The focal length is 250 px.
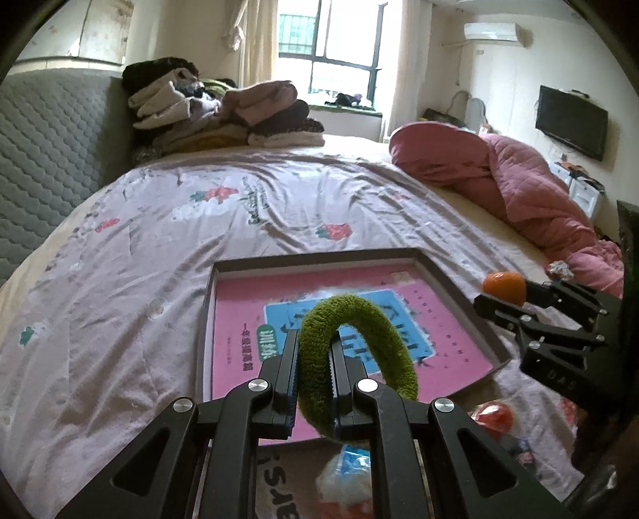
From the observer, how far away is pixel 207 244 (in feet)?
1.180

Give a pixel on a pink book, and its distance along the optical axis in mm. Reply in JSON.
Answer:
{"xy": [240, 319], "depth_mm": 260}

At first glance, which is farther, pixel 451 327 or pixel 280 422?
pixel 451 327

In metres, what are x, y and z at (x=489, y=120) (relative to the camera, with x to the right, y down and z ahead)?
(1.945, -1.714, 1.834)

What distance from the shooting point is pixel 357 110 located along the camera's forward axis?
94.42 inches

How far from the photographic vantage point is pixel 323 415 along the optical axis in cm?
9.1

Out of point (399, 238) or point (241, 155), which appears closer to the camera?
point (399, 238)

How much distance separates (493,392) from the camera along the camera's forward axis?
0.193 meters

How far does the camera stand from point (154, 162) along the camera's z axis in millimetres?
774

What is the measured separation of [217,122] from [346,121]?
199.8 cm

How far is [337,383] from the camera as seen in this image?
0.078m

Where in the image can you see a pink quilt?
(519,180)

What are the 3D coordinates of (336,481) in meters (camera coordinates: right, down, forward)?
(0.012, 0.120, 0.105)

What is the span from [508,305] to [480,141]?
0.893 metres

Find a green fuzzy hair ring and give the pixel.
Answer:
[360,315]

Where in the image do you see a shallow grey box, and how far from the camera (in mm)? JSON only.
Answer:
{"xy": [320, 256], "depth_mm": 330}

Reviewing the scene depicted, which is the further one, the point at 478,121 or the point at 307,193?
the point at 478,121

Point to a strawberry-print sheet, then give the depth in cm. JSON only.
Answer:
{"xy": [240, 212], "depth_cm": 45.4}

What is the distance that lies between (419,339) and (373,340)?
157 mm

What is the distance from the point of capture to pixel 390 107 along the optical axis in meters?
2.319

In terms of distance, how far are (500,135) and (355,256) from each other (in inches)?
39.31

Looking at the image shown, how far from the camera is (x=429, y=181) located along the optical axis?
0.753 m
